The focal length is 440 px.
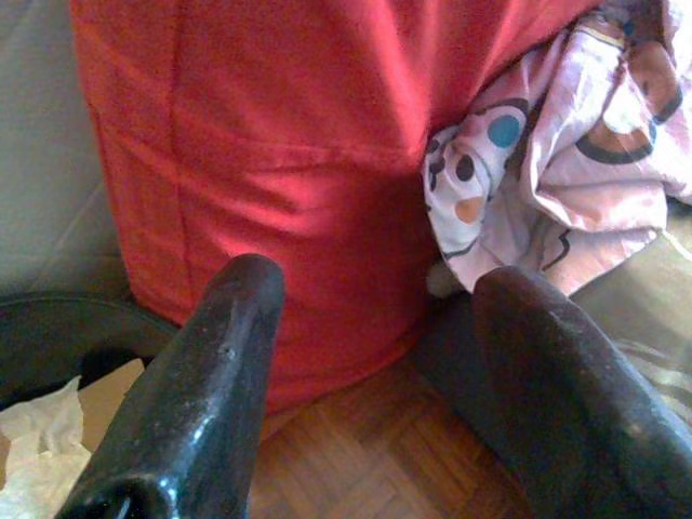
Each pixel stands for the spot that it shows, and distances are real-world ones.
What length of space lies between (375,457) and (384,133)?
491 mm

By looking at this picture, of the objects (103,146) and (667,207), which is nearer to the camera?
(103,146)

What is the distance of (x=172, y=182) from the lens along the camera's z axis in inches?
10.37

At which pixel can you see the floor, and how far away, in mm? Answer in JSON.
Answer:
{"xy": [378, 453], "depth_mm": 629}

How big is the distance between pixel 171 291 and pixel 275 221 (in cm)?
10.9

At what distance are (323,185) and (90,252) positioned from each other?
24.5 centimetres

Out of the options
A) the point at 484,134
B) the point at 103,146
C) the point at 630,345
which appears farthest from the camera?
the point at 630,345

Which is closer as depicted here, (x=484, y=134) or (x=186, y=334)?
(x=186, y=334)

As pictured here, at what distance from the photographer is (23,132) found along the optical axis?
30.2cm

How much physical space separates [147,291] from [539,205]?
33.7 cm

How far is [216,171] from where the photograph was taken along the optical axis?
0.861 ft

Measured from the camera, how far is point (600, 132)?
0.344 metres

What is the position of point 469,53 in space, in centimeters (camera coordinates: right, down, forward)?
(9.2, -14.8, 31.4)

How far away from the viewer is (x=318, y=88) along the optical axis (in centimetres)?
24.6

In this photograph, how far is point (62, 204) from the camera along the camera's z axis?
1.197ft

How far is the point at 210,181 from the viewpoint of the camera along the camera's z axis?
26.8 cm

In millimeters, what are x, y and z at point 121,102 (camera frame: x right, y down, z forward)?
(-114, -80, 224)

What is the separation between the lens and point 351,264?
0.428 meters
